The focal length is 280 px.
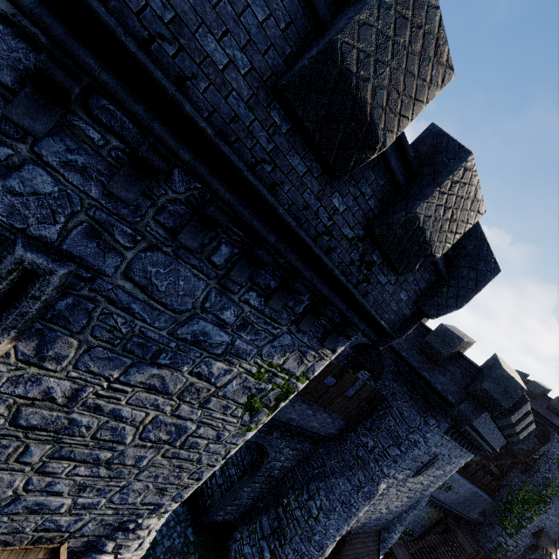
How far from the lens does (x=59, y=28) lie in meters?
2.39

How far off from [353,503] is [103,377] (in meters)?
14.8

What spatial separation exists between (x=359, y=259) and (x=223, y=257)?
7.87 feet

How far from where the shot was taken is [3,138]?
2873mm

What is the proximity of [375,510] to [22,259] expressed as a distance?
20409 mm

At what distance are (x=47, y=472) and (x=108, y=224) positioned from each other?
5145 mm

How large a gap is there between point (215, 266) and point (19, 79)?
2.91m

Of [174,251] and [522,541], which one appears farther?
[522,541]

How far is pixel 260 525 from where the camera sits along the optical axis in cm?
1545

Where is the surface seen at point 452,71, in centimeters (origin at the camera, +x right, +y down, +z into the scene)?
(207, -249, 334)

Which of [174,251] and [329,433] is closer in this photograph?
[174,251]

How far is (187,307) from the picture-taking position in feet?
15.4

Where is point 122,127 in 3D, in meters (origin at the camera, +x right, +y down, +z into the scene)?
(-1.79, -1.74, 3.20)

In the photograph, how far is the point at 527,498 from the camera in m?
28.1

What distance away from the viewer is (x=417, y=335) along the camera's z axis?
15664mm

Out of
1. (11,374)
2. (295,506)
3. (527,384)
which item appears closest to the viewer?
(11,374)

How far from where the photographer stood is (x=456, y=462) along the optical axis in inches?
710

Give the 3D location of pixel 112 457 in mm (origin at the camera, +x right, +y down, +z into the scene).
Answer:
(-3432, 3647, 5734)

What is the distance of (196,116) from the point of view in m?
2.96

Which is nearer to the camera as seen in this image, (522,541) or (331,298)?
(331,298)

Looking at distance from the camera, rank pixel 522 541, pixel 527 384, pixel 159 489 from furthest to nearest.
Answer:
pixel 527 384 → pixel 522 541 → pixel 159 489

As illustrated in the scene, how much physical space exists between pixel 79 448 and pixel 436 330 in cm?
1531

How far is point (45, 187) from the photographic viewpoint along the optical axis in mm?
3197
